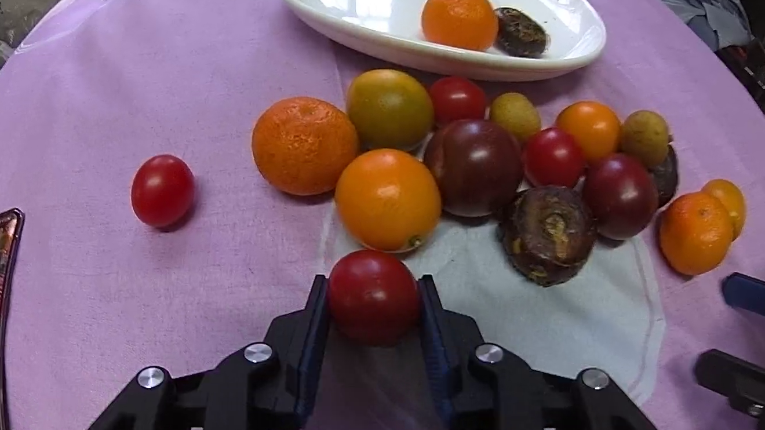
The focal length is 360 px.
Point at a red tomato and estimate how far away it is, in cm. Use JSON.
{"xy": [373, 295], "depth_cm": 10.1}
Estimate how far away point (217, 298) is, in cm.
12.4
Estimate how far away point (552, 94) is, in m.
0.195
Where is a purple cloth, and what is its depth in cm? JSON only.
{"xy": [146, 79], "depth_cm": 19.5}
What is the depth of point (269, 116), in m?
0.133
